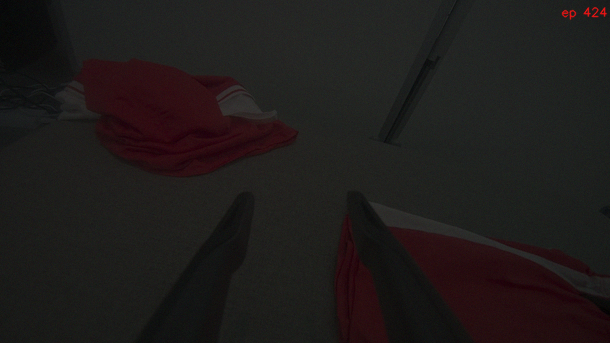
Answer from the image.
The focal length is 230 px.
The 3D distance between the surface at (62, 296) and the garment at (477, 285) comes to 12.8 inches.
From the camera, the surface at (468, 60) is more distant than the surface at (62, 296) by 18.0 inches.
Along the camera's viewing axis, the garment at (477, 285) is 8.1 inches out.
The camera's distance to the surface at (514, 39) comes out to 22.1 inches.
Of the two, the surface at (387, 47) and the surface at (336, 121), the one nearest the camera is the surface at (387, 47).
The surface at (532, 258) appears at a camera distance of 9.1 inches.
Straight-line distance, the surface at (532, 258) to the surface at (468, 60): 22.3 inches.
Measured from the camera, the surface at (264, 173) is 11.1 inches away.
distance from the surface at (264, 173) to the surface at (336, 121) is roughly 20.0 inches
